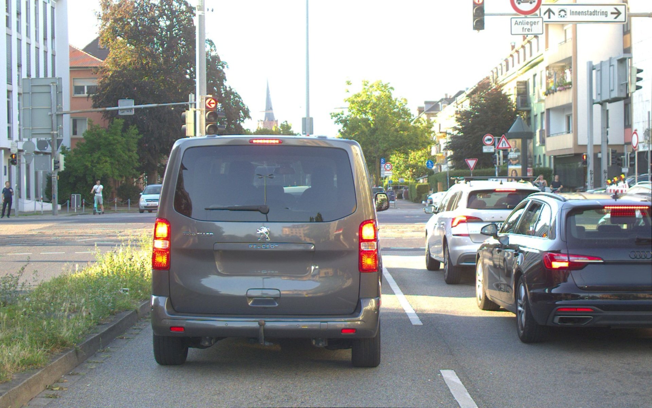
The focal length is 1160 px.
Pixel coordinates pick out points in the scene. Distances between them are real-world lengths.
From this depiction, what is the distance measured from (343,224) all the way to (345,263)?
12.1 inches

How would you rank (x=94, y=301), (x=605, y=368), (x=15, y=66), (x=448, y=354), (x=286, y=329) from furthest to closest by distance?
(x=15, y=66) > (x=94, y=301) > (x=448, y=354) > (x=605, y=368) > (x=286, y=329)

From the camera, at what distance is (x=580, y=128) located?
249ft

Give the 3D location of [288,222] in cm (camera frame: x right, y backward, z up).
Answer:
(-27, -894, -17)

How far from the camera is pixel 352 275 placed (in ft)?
29.3

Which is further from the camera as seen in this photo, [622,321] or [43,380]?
[622,321]

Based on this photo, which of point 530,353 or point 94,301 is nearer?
point 530,353

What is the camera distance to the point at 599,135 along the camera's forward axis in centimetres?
7025

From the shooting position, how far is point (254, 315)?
8955 mm

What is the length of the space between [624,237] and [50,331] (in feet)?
16.4

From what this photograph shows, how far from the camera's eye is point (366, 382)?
9000 mm

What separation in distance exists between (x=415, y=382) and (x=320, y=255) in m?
1.24

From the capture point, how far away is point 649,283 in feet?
33.4

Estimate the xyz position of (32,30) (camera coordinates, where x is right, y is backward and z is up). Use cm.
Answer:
(-1990, -7946, 1150)

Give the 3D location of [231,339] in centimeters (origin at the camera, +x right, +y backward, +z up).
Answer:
(-71, -899, -107)

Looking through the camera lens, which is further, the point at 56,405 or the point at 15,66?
the point at 15,66

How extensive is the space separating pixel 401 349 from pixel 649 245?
2.42 meters

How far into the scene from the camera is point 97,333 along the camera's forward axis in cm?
1062

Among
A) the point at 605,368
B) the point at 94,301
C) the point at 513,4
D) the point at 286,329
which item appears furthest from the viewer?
the point at 513,4

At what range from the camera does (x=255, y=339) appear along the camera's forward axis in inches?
351

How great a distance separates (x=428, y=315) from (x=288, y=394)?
16.9 feet

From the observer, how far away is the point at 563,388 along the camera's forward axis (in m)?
8.85

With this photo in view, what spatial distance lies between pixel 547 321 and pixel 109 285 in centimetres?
575
